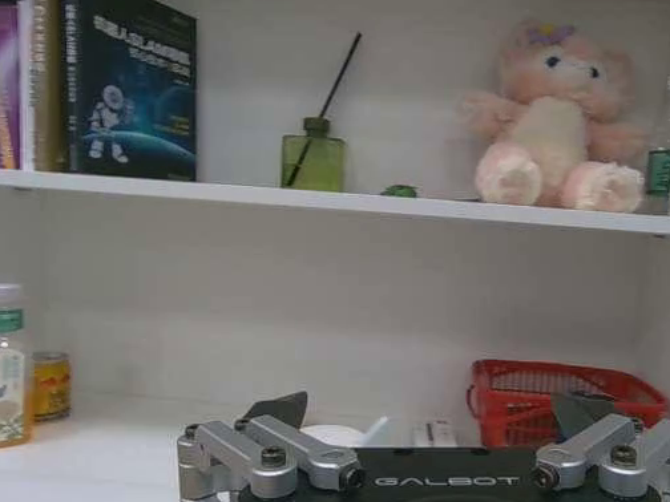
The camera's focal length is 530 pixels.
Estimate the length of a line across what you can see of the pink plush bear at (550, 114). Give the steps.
Actual size ≈ 21.0 cm
Opposite edges: (464, 108), (616, 119)
Apparent size = √((616 − 464)² + (119 − 108)²) = 152 px
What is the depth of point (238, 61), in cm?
78.9
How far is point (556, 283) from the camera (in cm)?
80.4
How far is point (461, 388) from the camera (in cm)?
82.9
